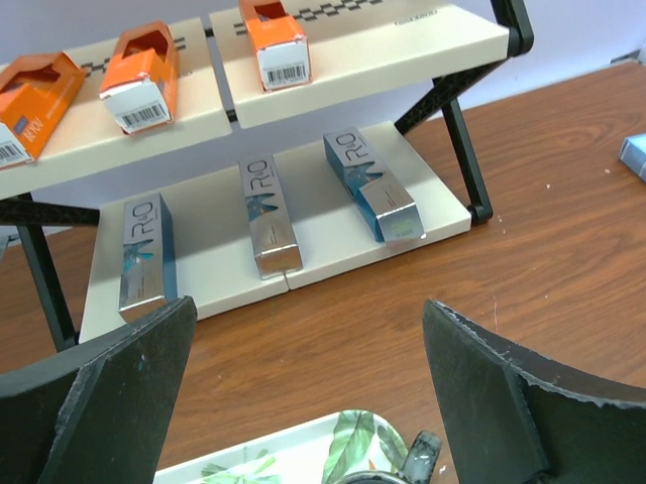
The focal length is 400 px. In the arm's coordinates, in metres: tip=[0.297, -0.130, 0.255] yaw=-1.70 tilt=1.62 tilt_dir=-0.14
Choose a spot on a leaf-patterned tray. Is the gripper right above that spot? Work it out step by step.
Leaf-patterned tray: pixel (344, 443)
Where the gripper would land: (360, 480)
Offset right in the image ≈ -0.012 m
Offset up in the image ≈ 0.027 m
Image right, in the arm's axes = (cos(yaw), sin(yaw)) = (cos(-1.70), sin(-1.70)) = (-0.129, -0.992)
Image up, in the arm's axes = (-sin(yaw), cos(yaw)) = (0.992, -0.129)
Move = offset right × image right + offset up × image up = -0.012 × (-0.129, -0.992) + 0.027 × (0.992, -0.129) = (0.028, 0.008) m
Goal = tip + move = (0.297, -0.130) + (0.028, 0.008) = (0.325, -0.122) m
Distance to move = √(0.028² + 0.008²) = 0.029 m
Lined up (within 0.02 m)? 0.029 ≥ 0.02, so no
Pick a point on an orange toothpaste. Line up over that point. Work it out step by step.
Orange toothpaste: pixel (279, 40)
Where the gripper would land: (360, 480)
Offset right in the image ≈ -0.022 m
Offset up in the image ≈ 0.206 m
Image right, in the arm's axes = (cos(yaw), sin(yaw)) = (cos(-1.70), sin(-1.70)) = (-0.129, -0.992)
Image up, in the arm's axes = (-sin(yaw), cos(yaw)) = (0.992, -0.129)
Move = offset right × image right + offset up × image up = -0.022 × (-0.129, -0.992) + 0.206 × (0.992, -0.129) = (0.207, -0.005) m
Goal = tip + move = (0.297, -0.130) + (0.207, -0.005) = (0.504, -0.135) m
Distance to move = √(0.207² + (-0.005)²) = 0.207 m
Lined up already (within 0.02 m)? 0.207 ≥ 0.02, so no
